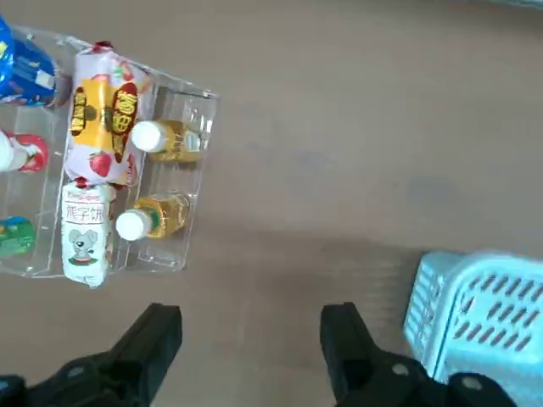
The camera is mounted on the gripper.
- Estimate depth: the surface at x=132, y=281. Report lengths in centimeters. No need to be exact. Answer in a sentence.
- The camera is separated from the surface at x=132, y=281 by 60 centimeters.
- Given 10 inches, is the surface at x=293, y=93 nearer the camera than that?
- No.
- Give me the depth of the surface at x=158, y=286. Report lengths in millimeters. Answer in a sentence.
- Seen from the camera, the surface at x=158, y=286 lies at a depth of 602 millimeters.
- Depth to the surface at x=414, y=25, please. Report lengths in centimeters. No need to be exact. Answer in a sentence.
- The distance from the camera to the surface at x=414, y=25 is 54 centimeters.
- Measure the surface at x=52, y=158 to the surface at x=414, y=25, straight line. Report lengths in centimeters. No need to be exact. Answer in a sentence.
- The straight-line distance between the surface at x=52, y=158 and the surface at x=414, y=25 is 59 centimeters.
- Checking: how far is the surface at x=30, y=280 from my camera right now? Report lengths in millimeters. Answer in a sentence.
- The range from the camera to the surface at x=30, y=280 is 612 millimeters.
